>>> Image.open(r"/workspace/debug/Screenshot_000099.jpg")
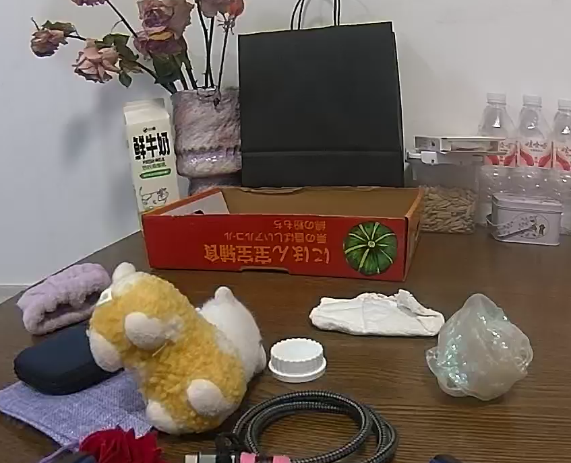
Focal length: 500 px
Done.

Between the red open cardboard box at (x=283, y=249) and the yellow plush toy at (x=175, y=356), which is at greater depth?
the red open cardboard box
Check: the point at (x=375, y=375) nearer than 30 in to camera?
yes
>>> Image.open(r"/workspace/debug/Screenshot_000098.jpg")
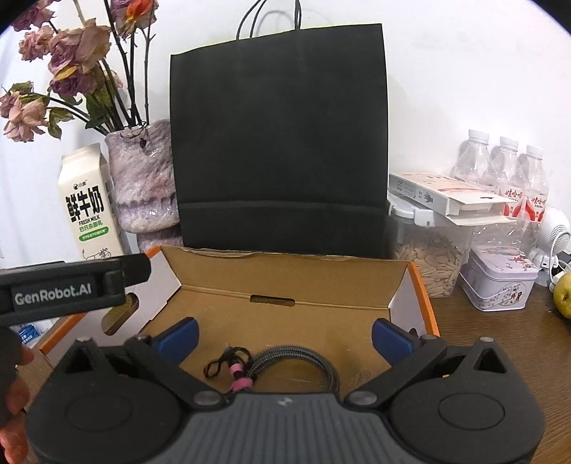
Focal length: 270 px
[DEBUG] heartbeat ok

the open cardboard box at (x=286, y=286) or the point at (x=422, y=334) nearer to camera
the point at (x=422, y=334)
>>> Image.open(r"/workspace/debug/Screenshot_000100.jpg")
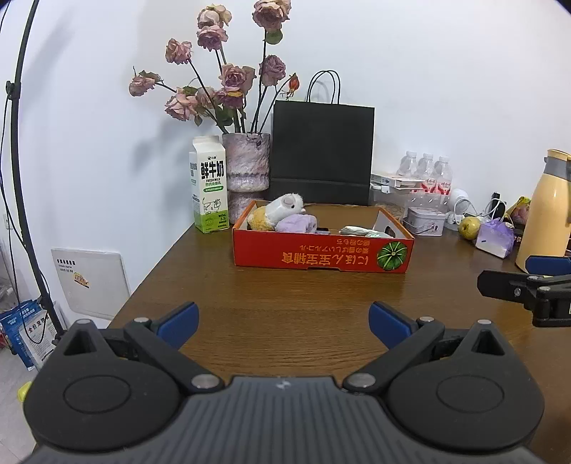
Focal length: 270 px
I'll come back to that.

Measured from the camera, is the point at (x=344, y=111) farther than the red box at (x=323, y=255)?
yes
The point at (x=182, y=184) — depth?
around 30 in
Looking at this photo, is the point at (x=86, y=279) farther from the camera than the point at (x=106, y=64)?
yes
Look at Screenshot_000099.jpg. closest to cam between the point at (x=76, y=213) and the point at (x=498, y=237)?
the point at (x=498, y=237)
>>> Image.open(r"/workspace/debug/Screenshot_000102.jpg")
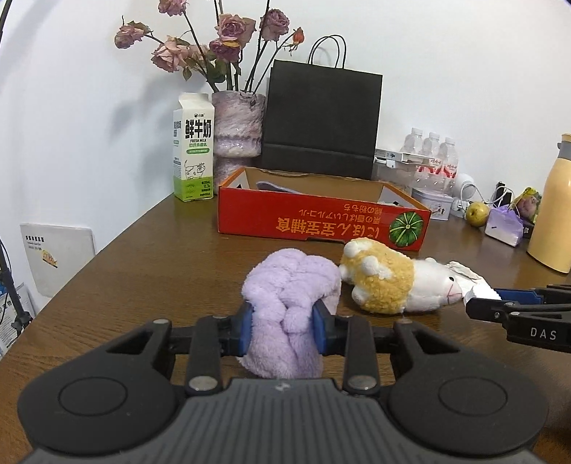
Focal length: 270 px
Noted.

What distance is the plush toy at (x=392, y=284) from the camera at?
around 9 in
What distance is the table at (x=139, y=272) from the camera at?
around 11 in
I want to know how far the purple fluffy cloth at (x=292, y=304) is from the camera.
around 5 in
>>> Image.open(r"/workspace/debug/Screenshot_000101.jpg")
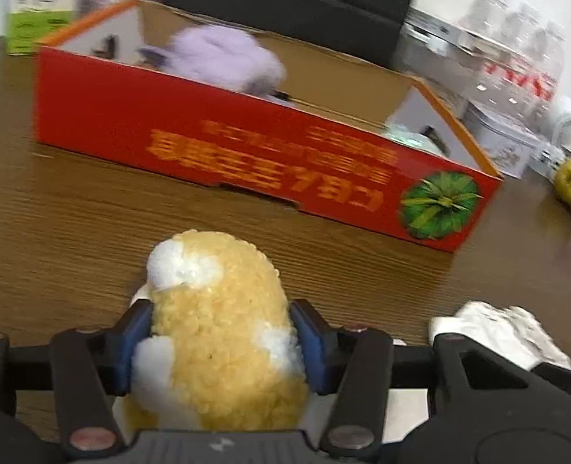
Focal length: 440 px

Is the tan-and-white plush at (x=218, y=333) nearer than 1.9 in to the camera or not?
no
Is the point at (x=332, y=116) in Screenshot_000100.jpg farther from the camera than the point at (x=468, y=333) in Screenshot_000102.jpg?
yes
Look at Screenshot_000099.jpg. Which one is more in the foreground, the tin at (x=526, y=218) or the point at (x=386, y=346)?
the point at (x=386, y=346)
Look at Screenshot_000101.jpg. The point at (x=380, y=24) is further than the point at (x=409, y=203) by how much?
around 6 in
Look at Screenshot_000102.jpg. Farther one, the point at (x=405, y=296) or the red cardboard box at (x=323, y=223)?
the red cardboard box at (x=323, y=223)
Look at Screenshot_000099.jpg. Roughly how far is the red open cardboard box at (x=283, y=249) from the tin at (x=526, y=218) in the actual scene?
around 15 in
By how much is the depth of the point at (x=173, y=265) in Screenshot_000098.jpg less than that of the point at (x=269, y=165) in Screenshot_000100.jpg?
12 in
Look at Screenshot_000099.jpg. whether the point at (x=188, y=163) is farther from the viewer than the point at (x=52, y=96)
no
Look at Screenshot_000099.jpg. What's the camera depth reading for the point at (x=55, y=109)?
around 40 in
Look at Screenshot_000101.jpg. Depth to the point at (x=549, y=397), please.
around 3 in
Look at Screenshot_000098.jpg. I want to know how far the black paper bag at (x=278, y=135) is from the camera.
around 10 in
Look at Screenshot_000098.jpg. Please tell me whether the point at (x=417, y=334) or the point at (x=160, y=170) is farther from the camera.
the point at (x=160, y=170)
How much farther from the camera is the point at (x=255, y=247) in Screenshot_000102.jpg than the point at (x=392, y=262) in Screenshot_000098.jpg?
4 in
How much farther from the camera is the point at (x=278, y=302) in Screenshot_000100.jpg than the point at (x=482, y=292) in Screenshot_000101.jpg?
3 in
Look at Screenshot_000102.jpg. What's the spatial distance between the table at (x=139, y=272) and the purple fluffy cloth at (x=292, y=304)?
around 9 in
